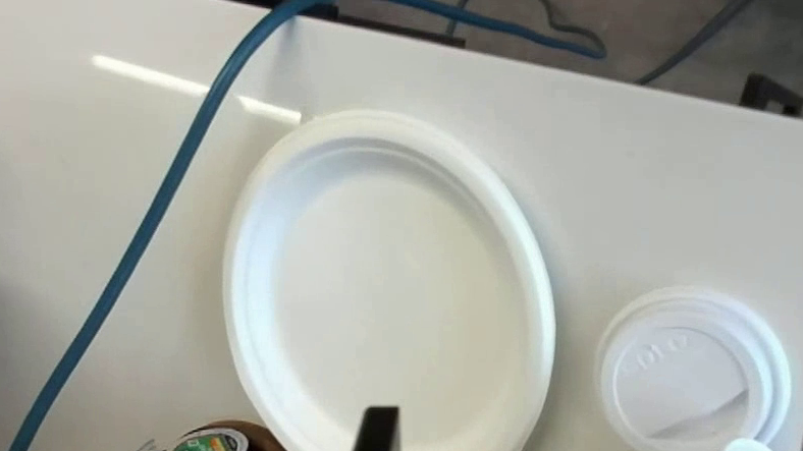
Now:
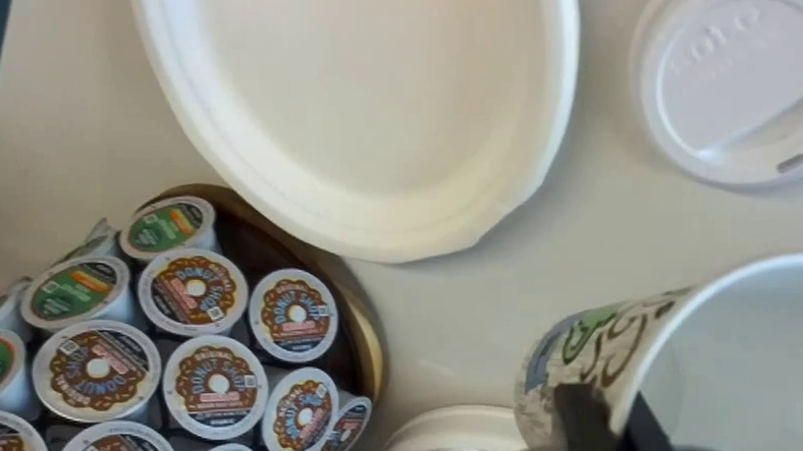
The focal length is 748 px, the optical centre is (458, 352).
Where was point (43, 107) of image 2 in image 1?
[129, 347]
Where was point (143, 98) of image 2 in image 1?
[212, 349]
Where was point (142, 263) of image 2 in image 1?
out of view
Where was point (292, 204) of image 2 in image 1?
[315, 446]
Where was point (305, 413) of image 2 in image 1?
out of view
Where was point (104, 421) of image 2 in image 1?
out of view
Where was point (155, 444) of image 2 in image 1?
out of view
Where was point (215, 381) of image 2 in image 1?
out of view
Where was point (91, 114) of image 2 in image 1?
[166, 356]
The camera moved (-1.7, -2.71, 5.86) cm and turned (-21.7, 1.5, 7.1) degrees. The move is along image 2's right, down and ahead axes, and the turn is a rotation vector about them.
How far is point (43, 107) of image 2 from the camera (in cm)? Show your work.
In image 1: (129, 347)
Lens distortion: small
Corrected for the turn = (129, 347) rotated by (21.7, -1.5, -7.1) degrees = (65, 95)
Parallax in x = 65 - 43 = 22 px
Pixels from centre = 65 - 458 = -393 px
Depth = (focal length * move right - pixels from centre * move ahead) / parallax = (748 * (-1.7) - (-393) * 5.86) / 22 = (-1271.6 - (-2302.98)) / 22 = 1031.38 / 22 = 46.9 cm
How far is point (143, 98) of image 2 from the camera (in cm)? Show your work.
In image 1: (212, 349)
Lens distortion: small
Corrected for the turn = (212, 349) rotated by (21.7, -1.5, -7.1) degrees = (155, 86)
Parallax in x = 155 - 143 = 12 px
Pixels from centre = 155 - 458 = -303 px
Depth = (focal length * move right - pixels from centre * move ahead) / parallax = (748 * (-1.7) - (-303) * 5.86) / 12 = (-1271.6 - (-1775.58)) / 12 = 503.98 / 12 = 42.0 cm
